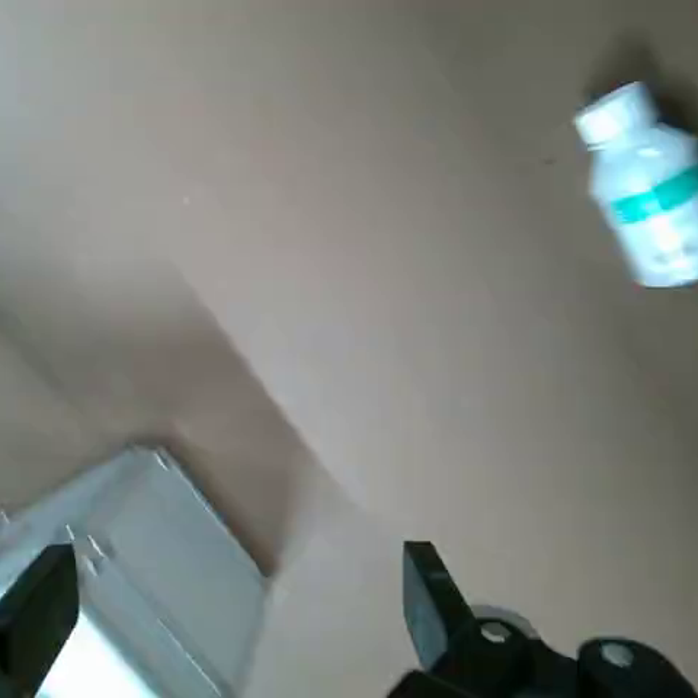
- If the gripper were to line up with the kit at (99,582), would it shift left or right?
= left
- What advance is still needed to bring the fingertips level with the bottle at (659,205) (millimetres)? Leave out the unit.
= 136
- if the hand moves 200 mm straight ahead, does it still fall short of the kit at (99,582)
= No
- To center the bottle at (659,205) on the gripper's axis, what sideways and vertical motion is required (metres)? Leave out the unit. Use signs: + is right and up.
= [0.198, 0.112]
